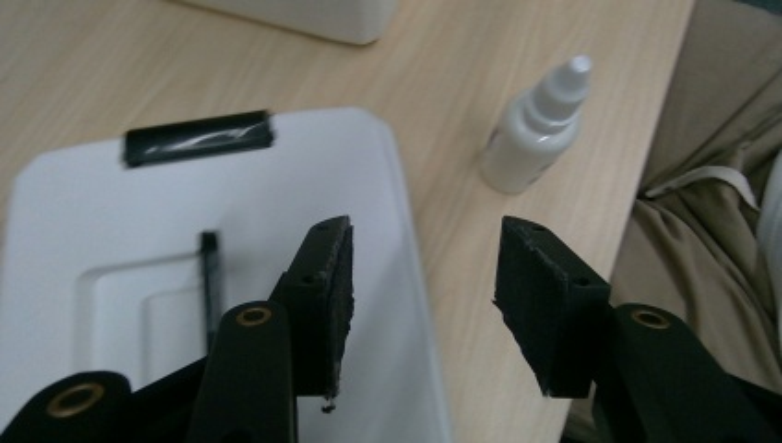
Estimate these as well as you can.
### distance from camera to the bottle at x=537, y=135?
Estimated at 15.5 cm.

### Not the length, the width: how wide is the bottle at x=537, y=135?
Roughly 2.7 cm.

